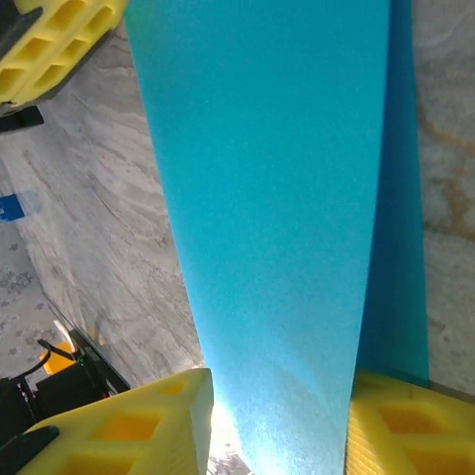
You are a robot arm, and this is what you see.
wrist-cam end effector alignment to the blue paper near (263, 91)	0.002 meters left, 0.065 meters up.
measured depth of the blue paper near (263, 91)	0.088 meters.
